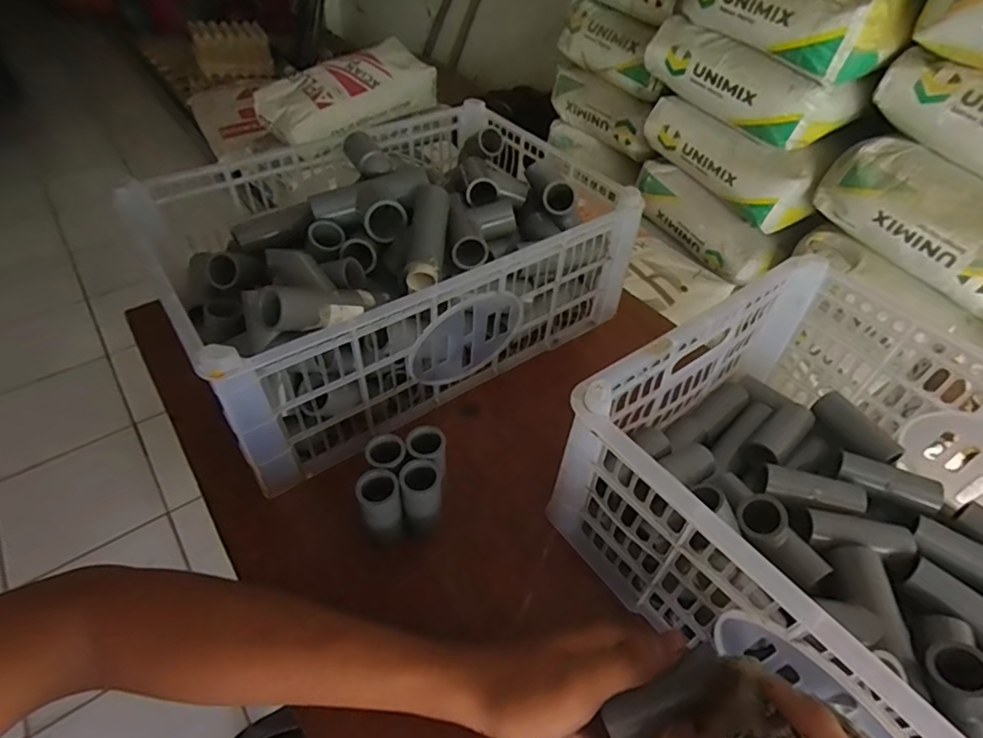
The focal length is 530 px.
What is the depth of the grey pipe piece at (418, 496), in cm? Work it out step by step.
Opposite edges: (420, 458), (420, 534)
Actual size: about 5.6 cm
Apparent size = 534 - 458 = 76 px
Distance from the camera = focal length * actual size / apparent size = 530 * 5.6 / 76 = 39.1 cm
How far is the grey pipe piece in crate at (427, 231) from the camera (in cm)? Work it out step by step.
Opposite edges: (435, 185), (419, 291)
Actual size: about 9.7 cm
Apparent size = sqrt((435 - 419)^2 + (291 - 185)^2) = 107 px
Distance from the camera = focal length * actual size / apparent size = 530 * 9.7 / 107 = 48.0 cm
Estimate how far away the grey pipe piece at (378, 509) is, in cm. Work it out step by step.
Opposite edges: (373, 468), (385, 542)
Actual size: about 5.3 cm
Apparent size = sqrt((385 - 373)^2 + (542 - 468)^2) = 75 px
Distance from the camera = focal length * actual size / apparent size = 530 * 5.3 / 75 = 37.5 cm
